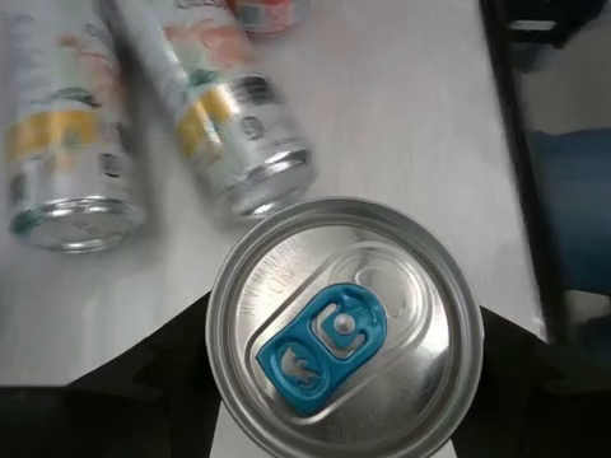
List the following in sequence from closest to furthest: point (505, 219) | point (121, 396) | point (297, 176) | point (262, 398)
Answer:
point (121, 396)
point (262, 398)
point (297, 176)
point (505, 219)

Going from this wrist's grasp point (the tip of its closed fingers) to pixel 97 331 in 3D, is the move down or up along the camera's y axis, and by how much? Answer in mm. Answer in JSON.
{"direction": "down", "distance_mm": 31}

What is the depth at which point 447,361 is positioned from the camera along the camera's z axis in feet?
0.25

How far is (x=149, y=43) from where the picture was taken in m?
0.20

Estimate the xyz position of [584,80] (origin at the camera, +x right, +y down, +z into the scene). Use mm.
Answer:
(823, -438, 1269)

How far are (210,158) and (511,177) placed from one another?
17.9cm

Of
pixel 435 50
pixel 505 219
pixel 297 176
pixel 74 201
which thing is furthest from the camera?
pixel 435 50

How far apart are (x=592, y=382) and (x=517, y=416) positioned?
0.45 inches

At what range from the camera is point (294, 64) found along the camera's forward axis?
0.26 m

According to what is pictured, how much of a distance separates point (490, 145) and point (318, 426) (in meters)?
0.23

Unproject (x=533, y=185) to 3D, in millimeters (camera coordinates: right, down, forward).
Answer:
(133, -26, 248)

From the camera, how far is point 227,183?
0.18 m

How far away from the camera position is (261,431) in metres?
0.07

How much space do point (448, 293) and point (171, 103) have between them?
161 mm

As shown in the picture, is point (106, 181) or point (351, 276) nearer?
point (351, 276)

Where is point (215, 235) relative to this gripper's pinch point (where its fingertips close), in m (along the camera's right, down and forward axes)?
(-0.051, -0.016, 0.109)

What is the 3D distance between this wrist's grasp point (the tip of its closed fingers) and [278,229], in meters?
0.04

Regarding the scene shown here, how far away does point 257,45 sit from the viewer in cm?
26.3

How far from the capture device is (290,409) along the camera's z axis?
7.2cm

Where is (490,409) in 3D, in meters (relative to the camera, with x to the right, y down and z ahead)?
(0.031, 0.030, 0.071)

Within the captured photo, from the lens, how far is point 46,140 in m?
0.17

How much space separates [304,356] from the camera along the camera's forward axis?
0.07 metres

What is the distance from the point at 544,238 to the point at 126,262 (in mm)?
228

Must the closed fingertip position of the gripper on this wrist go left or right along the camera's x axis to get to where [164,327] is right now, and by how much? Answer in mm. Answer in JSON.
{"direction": "left", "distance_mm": 30}

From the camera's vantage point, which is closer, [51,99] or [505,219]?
[51,99]

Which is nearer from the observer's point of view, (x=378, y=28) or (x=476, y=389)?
(x=476, y=389)

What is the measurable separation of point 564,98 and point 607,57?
0.768 feet
